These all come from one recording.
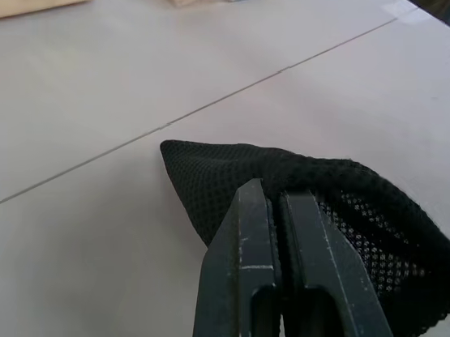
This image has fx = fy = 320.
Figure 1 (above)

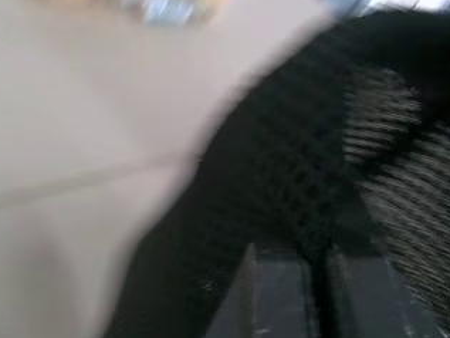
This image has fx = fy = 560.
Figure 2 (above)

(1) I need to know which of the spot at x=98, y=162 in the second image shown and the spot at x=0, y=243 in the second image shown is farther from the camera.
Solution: The spot at x=98, y=162 in the second image shown
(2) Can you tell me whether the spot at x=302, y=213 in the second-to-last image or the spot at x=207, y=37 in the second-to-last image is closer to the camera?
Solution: The spot at x=302, y=213 in the second-to-last image
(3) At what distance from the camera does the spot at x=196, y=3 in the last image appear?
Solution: ~42.4 cm
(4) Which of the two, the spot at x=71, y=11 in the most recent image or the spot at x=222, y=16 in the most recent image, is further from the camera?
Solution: The spot at x=222, y=16 in the most recent image
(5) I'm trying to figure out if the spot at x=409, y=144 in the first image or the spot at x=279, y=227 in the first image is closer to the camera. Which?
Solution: The spot at x=279, y=227 in the first image
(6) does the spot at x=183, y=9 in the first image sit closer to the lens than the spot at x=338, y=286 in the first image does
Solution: No
